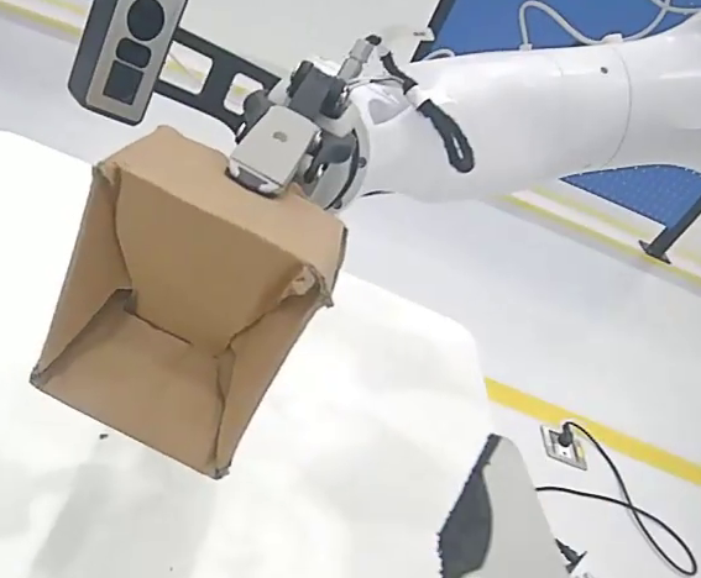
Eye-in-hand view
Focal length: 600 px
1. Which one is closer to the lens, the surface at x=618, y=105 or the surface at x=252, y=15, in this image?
surface at x=618, y=105
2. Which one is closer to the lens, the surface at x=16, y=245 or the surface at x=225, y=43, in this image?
surface at x=16, y=245
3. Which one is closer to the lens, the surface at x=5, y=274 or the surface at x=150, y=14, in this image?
surface at x=150, y=14
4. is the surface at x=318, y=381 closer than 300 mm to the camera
no
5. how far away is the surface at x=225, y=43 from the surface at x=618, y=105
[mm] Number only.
2774
